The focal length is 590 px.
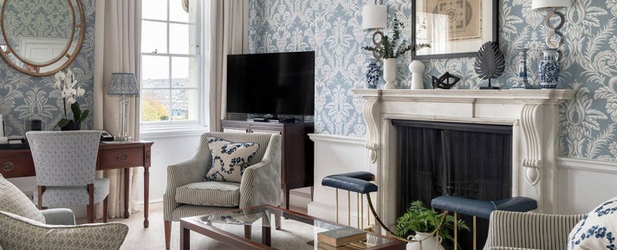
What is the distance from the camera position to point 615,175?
3333mm

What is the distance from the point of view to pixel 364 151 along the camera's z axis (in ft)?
15.7

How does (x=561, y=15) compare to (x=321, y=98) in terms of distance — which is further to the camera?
(x=321, y=98)

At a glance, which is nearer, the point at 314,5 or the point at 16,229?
the point at 16,229

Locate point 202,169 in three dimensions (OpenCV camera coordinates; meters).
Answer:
(-0.80, 0.34, 4.42)

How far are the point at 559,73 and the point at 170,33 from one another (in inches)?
145

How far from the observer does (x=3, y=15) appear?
4.64 metres

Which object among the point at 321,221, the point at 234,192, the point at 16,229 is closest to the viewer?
the point at 16,229

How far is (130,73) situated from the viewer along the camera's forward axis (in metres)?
5.17

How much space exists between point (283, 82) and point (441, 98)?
183 cm

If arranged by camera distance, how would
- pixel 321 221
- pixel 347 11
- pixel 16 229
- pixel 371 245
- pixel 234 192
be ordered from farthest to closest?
pixel 347 11 → pixel 234 192 → pixel 321 221 → pixel 371 245 → pixel 16 229

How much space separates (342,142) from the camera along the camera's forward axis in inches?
194

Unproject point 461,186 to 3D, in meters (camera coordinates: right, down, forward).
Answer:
(1.05, 0.42, 4.07)

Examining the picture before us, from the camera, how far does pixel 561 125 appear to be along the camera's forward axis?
3.57 metres

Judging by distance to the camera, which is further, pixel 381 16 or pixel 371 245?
pixel 381 16

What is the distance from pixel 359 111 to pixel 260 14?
1791mm

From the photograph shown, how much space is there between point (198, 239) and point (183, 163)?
0.59m

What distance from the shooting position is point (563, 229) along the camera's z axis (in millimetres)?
2600

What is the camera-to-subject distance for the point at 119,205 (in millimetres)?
5203

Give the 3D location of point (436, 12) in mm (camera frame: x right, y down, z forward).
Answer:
(918, -810, 4233)

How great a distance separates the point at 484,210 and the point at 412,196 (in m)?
1.26

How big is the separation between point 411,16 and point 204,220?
218cm

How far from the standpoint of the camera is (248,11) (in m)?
6.03
